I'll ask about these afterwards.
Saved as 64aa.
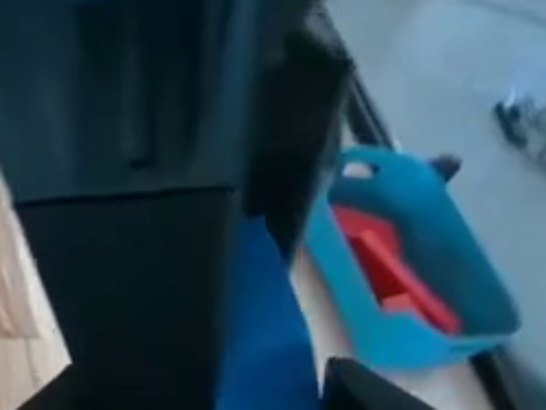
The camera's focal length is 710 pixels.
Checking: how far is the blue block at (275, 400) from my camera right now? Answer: About 101 mm
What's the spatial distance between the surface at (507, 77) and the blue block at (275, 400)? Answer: About 4048 mm
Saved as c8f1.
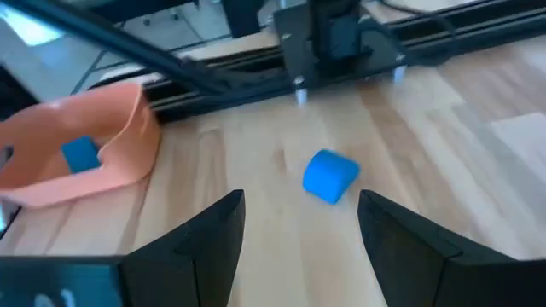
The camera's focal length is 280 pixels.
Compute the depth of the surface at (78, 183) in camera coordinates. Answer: About 259 mm
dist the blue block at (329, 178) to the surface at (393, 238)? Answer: About 132 mm
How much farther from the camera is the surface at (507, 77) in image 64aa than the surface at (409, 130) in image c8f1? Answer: 3677 mm
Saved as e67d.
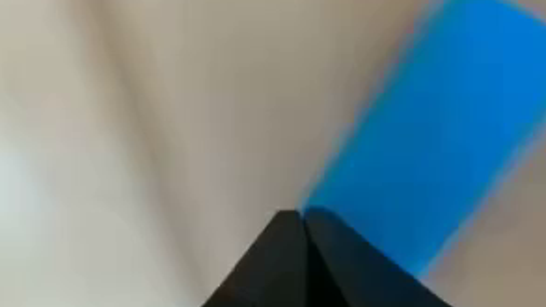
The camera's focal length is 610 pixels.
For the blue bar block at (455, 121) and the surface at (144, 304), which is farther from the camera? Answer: The surface at (144, 304)
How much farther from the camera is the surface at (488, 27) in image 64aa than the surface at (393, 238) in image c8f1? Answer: 4169 mm
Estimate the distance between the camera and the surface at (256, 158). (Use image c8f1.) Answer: About 270 mm
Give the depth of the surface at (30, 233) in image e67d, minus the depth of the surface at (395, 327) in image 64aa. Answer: -297 mm
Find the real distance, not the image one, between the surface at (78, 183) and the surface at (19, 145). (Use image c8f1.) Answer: About 106 mm
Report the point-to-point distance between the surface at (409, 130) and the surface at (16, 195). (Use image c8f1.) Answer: About 371 mm
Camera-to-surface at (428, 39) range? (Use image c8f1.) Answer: About 328 mm
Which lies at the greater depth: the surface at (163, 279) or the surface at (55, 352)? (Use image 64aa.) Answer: The surface at (55, 352)
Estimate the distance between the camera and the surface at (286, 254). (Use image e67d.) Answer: About 85 mm
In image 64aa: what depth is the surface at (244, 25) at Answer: About 88 mm
